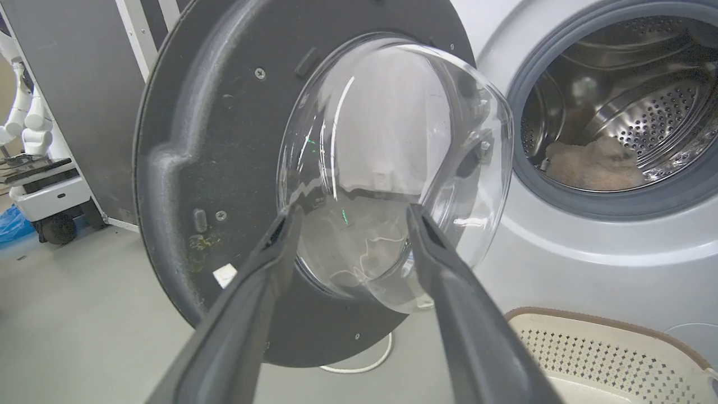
- In this picture, how far from the camera is the spot at (155,247)? (in m) A rough figure will do.
= 0.19
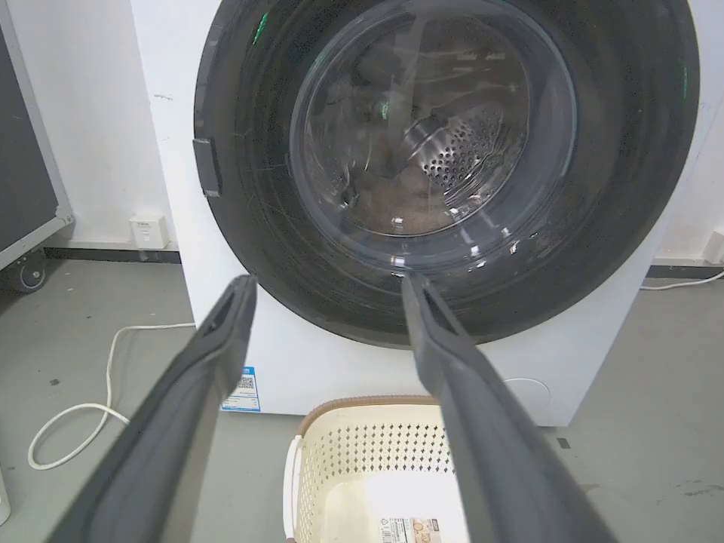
- In this picture, how far from the camera is the door at (630,188)? (in m) A rough figure will do.
= 0.38
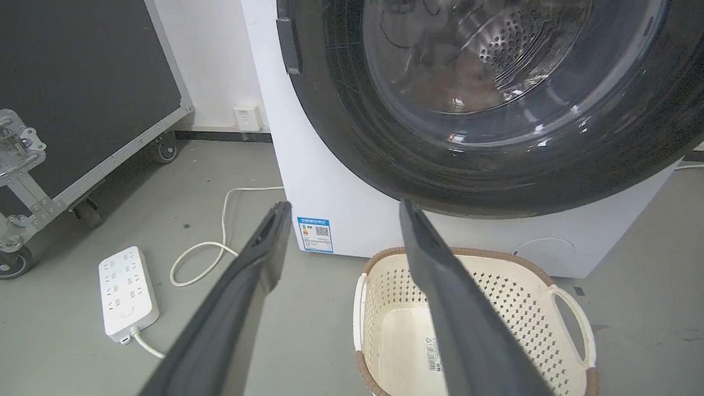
- In this picture, how far from the camera is the spot at (290,141)? (in m) A rough figure will do.
= 0.45
